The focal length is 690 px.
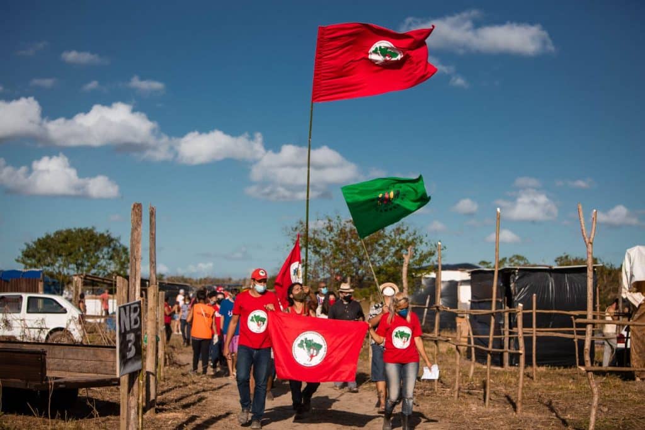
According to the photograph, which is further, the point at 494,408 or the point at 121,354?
the point at 494,408

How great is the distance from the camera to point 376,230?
41.8ft

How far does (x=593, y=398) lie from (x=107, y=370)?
22.7ft

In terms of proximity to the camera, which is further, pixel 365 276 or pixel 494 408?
pixel 365 276

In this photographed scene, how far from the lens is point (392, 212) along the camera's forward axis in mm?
12688

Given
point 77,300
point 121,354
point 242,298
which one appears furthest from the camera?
point 77,300

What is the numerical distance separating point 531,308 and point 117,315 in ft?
49.6

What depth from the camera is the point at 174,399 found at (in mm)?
12336

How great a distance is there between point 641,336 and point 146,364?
11.0m

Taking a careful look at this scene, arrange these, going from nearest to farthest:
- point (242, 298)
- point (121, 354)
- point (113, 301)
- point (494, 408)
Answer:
1. point (121, 354)
2. point (242, 298)
3. point (494, 408)
4. point (113, 301)

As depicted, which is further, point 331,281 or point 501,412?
point 331,281

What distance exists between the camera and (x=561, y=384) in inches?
586

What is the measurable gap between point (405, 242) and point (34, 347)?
21.5 metres

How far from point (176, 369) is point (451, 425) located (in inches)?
338

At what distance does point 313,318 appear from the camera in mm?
9781

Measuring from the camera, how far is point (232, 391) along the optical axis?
1388 centimetres

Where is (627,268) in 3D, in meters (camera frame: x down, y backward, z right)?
(1.39, -17.89, 7.92)

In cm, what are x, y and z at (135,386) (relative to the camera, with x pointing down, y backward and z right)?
(182, -732, -199)

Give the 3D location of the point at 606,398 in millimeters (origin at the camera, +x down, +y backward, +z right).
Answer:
(3331, -12461, 5150)

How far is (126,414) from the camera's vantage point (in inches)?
281

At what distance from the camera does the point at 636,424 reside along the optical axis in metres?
9.98

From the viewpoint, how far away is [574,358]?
1939 centimetres

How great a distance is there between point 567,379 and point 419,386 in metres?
3.83
